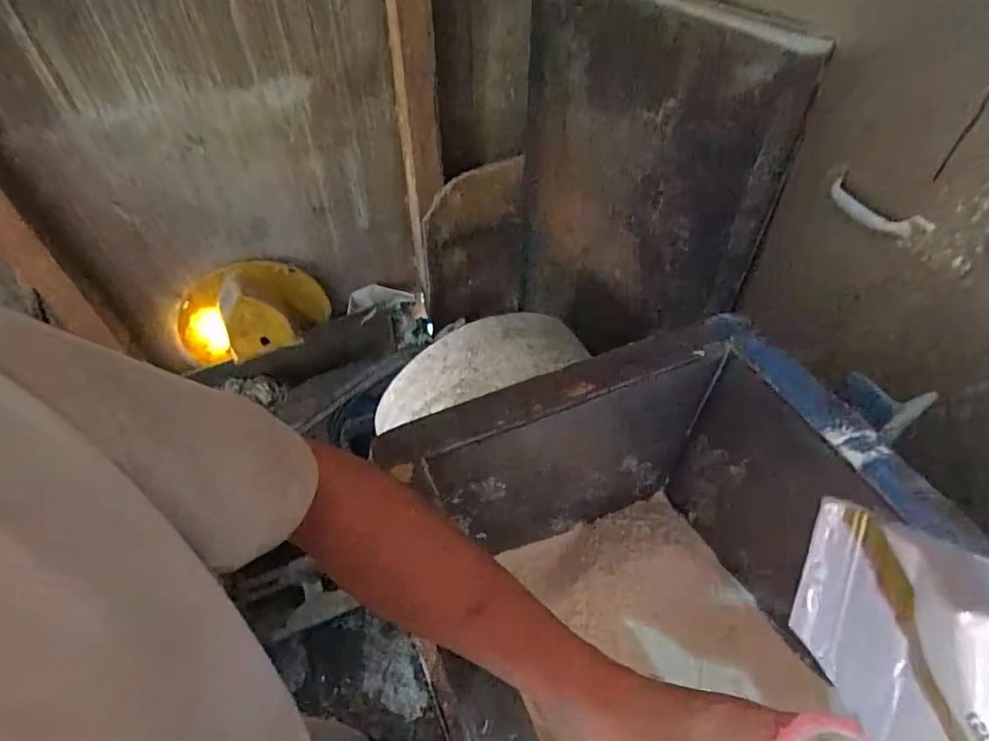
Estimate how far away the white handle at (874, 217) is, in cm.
54.0
